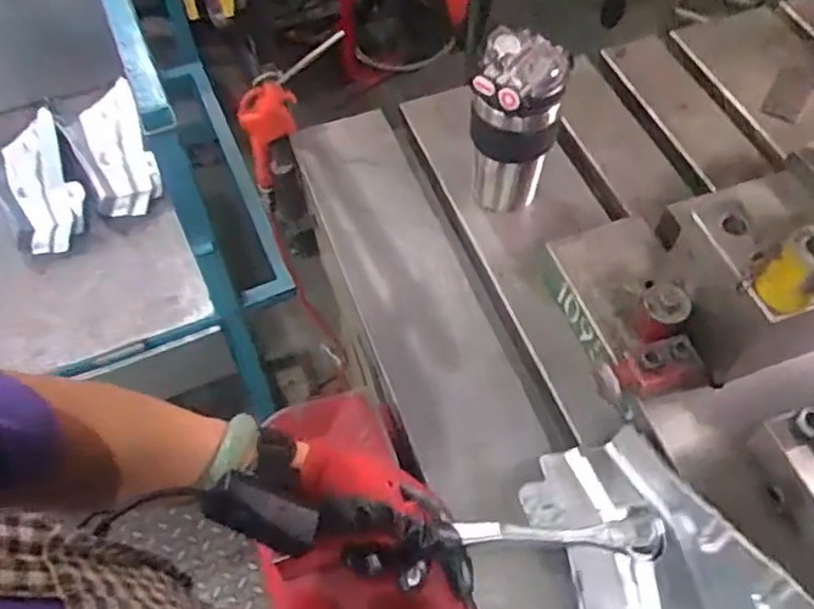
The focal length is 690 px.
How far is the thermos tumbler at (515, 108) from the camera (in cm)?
66.6
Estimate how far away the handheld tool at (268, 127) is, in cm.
81.3
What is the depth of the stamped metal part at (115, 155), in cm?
115.8
